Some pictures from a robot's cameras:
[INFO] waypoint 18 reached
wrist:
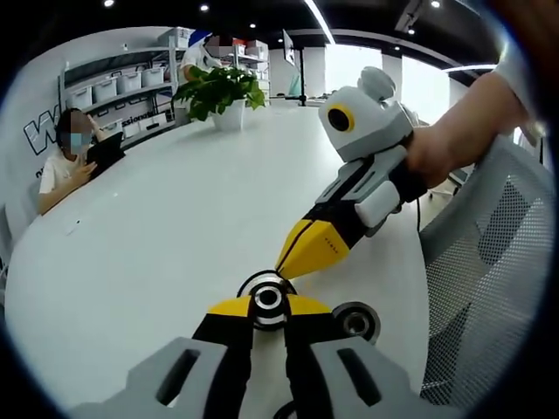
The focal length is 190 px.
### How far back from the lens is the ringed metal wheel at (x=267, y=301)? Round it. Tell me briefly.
Close to 12 cm.

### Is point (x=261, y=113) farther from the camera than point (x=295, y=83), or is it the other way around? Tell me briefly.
Point (x=295, y=83) is deeper.

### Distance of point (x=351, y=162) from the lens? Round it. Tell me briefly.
About 17 cm.

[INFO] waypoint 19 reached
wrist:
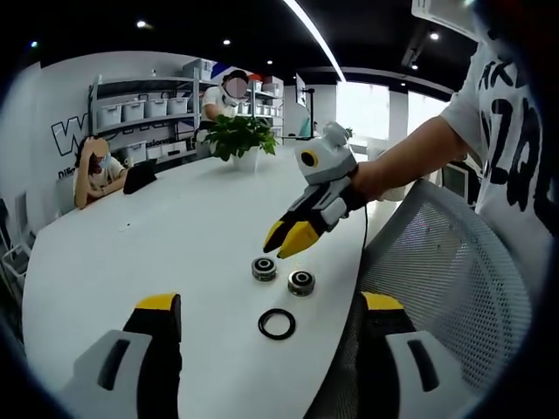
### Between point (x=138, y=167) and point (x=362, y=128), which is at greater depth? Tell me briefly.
point (x=362, y=128)

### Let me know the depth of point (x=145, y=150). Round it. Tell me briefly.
Around 182 cm.

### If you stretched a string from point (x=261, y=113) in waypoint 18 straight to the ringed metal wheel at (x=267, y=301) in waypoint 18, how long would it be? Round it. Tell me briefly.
Approximately 126 cm.

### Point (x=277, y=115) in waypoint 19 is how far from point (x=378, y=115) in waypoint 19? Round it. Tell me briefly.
Estimated: 294 cm.

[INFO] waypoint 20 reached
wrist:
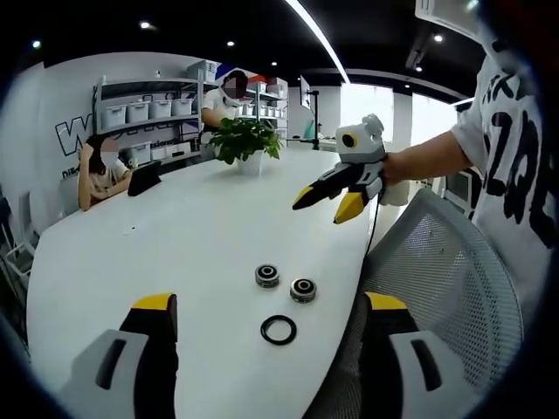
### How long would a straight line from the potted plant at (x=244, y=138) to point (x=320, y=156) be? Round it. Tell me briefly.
Roughly 84 cm.

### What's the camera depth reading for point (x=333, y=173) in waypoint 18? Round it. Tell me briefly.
Estimated at 33 cm.

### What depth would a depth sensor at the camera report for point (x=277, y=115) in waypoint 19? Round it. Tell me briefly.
419 cm from the camera.

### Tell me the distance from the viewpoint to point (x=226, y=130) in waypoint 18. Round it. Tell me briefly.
It's roughly 70 cm from the lens.

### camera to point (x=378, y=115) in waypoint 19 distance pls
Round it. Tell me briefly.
About 422 cm from the camera.

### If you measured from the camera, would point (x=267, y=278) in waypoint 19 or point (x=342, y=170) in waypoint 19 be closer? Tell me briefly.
Pretty sure it's point (x=342, y=170) in waypoint 19.

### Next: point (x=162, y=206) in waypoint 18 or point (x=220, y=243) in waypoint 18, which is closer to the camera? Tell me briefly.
Point (x=220, y=243) in waypoint 18 is nearer the lens.

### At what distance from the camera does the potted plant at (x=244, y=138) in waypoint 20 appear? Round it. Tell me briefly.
82 cm, roughly.

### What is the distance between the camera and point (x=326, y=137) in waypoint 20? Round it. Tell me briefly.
Estimated at 431 cm.

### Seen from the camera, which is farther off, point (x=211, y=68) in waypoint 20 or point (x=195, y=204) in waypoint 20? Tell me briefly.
Probably point (x=211, y=68) in waypoint 20.

